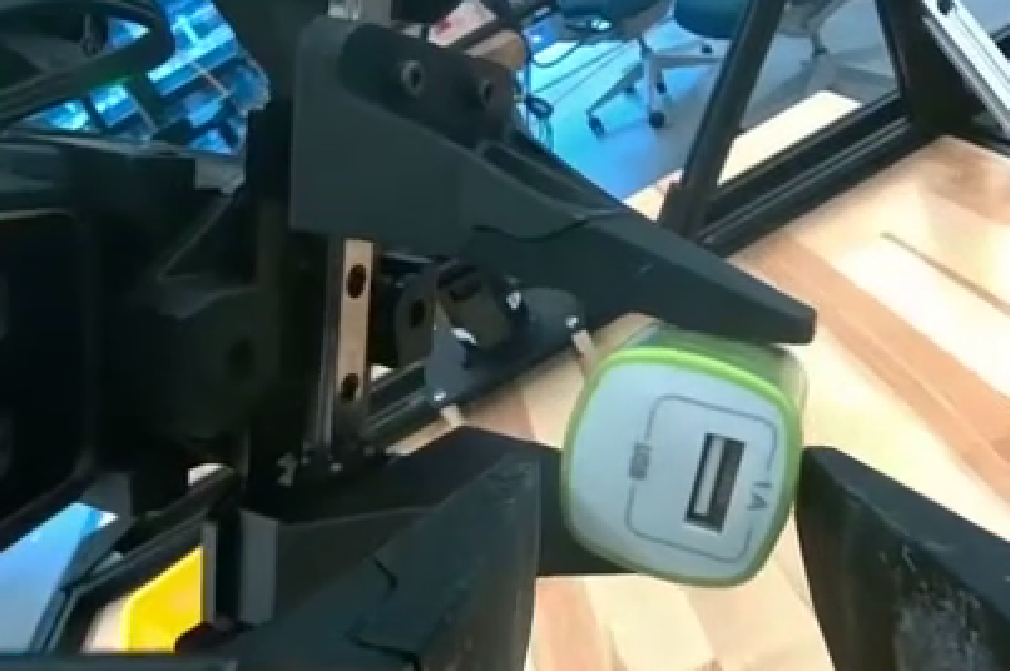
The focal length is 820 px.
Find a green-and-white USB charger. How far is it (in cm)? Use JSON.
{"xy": [682, 444], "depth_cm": 10.1}
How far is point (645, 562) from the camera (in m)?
0.104
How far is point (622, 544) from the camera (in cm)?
10.4
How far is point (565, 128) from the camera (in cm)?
361.6
